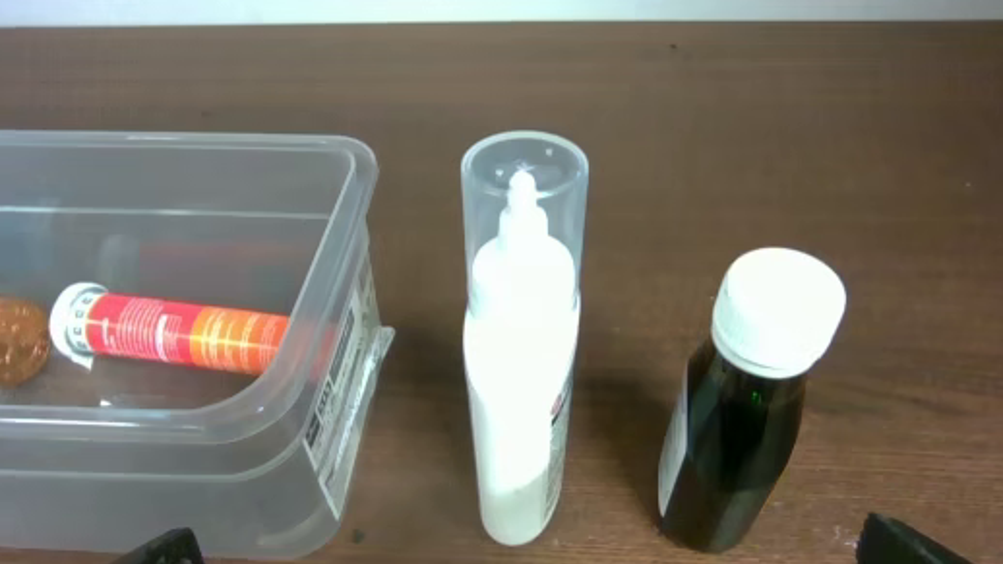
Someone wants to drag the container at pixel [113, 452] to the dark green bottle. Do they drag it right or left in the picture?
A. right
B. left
A.

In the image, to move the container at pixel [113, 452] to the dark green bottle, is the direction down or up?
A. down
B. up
B.

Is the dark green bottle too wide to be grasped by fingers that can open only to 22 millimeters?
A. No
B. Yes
B.

